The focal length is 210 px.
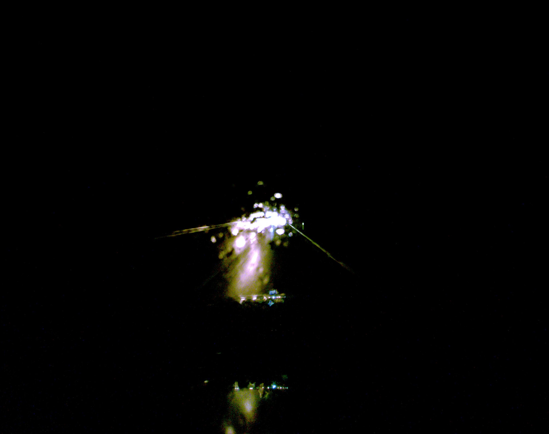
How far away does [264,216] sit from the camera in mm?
49920

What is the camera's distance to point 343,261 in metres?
6.60

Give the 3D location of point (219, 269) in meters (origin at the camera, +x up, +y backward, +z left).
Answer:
(-1.53, -5.93, 1.69)

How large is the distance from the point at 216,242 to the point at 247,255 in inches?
184

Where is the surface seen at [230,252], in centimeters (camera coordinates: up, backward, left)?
(-152, -861, 199)

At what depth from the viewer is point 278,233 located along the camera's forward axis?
744 inches

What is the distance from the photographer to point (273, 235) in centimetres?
1590

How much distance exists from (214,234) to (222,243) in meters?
8.96

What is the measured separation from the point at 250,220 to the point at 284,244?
11.8m

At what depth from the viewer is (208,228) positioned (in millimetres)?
17510

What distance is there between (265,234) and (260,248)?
6992 mm

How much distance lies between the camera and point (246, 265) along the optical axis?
6.49 m

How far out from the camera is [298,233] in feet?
59.6

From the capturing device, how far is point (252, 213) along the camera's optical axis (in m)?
22.3

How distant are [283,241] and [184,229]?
6.30 metres

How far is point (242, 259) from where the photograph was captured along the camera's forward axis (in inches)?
288

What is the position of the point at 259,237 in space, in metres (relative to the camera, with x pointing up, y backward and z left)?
(-1.53, -14.61, 1.33)
